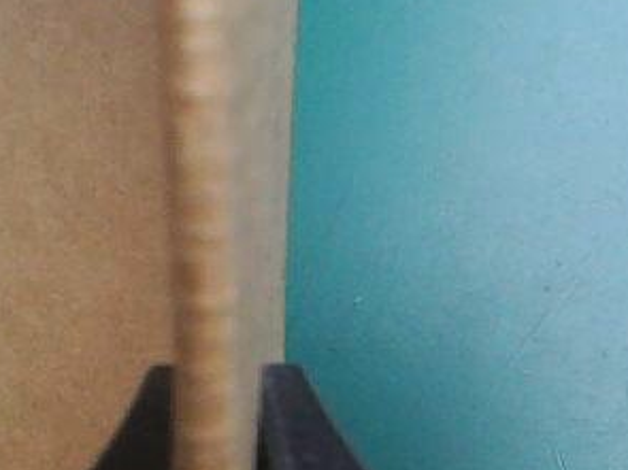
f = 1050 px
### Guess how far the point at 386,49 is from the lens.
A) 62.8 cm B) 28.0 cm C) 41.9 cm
C

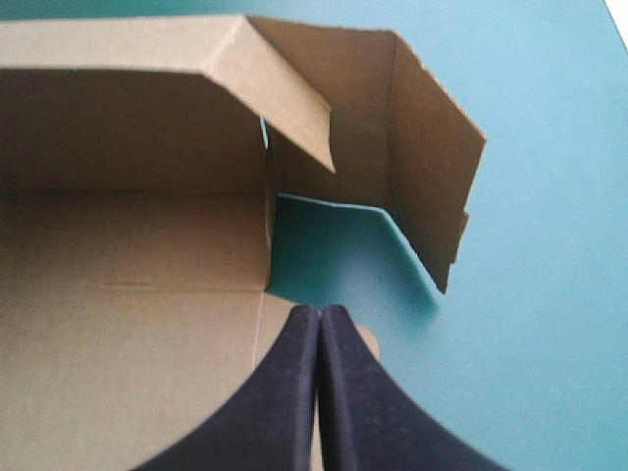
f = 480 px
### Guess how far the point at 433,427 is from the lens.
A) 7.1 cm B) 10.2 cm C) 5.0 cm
A

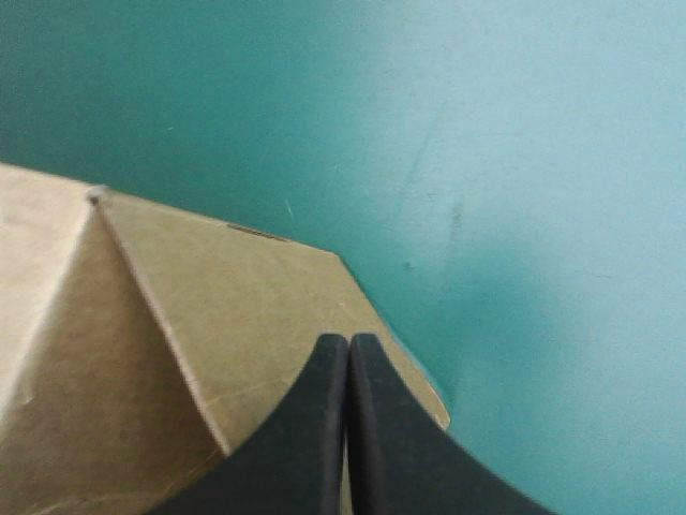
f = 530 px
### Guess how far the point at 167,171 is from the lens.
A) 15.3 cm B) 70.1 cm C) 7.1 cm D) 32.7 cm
D

